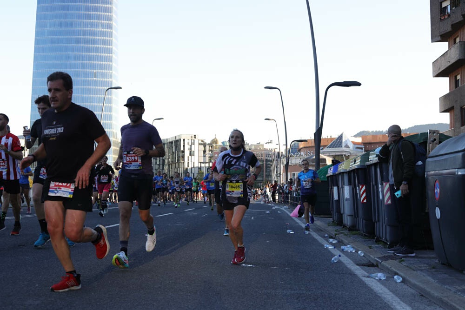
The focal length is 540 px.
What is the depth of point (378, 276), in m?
6.148
